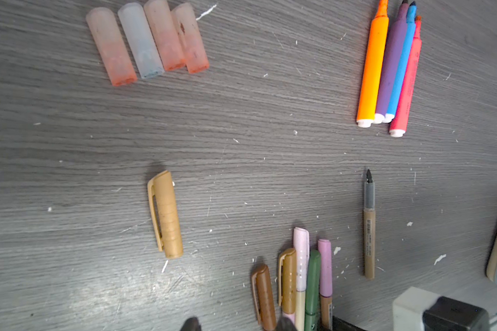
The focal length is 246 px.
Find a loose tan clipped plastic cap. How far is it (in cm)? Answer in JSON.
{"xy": [167, 214], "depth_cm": 16.9}
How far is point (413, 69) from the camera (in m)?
0.270
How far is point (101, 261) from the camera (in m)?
0.164
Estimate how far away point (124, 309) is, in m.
0.175
